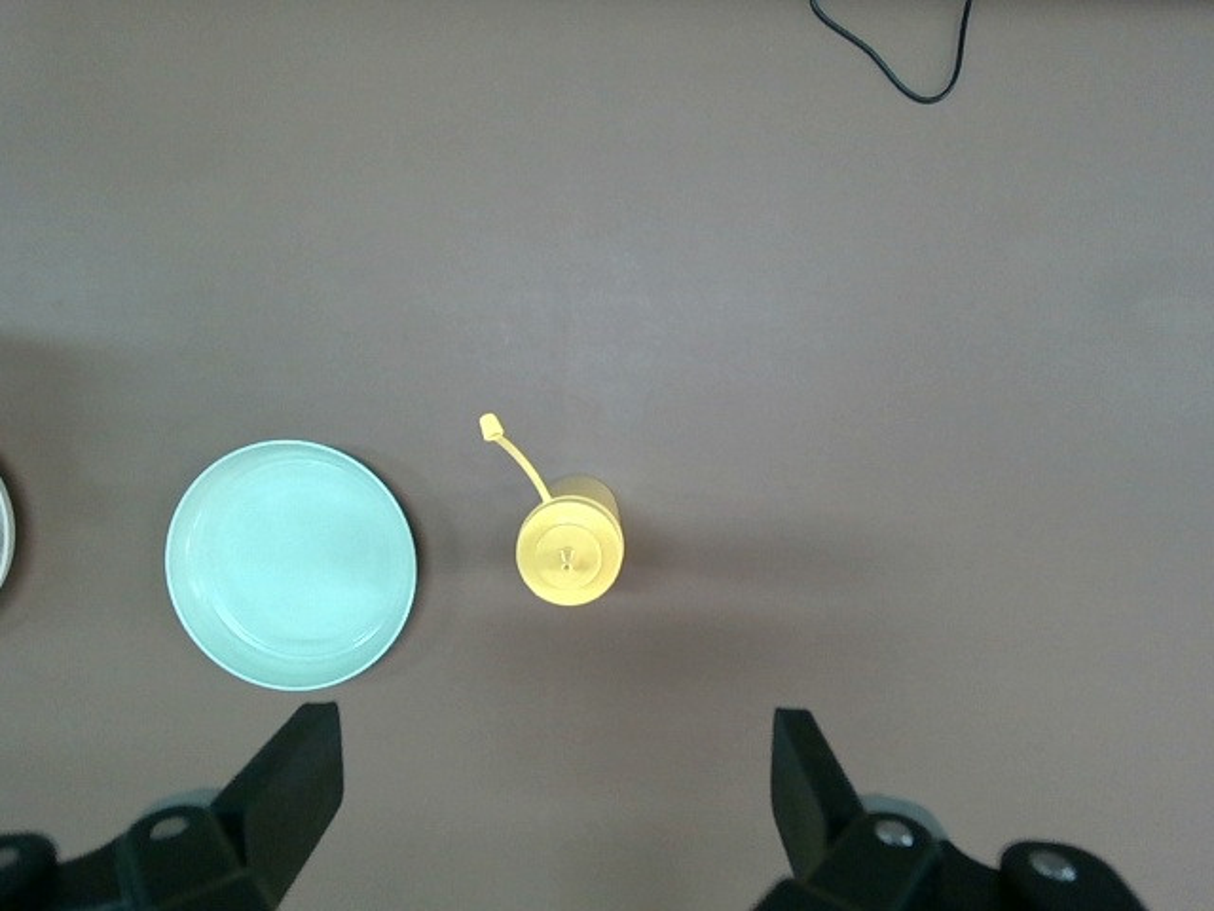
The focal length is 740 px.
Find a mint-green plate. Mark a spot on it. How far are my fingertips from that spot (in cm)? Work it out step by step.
Where the fingertips would meet: pixel (563, 726), depth: about 16.4 cm
Mint-green plate: pixel (289, 551), depth: about 58.5 cm
Ahead = object depth - fingertip depth = 58.5 - 16.4 = 42.1 cm
Right of the fingertips: about -24.7 cm
Down from the fingertips: about 1.4 cm
Distance = sqrt(ahead^2 + right^2 + down^2) = sqrt(42.1^2 + (-24.7)^2 + 1.4^2) = 48.8 cm
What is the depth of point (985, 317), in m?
0.568
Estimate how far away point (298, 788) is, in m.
0.129
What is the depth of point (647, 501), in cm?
58.3
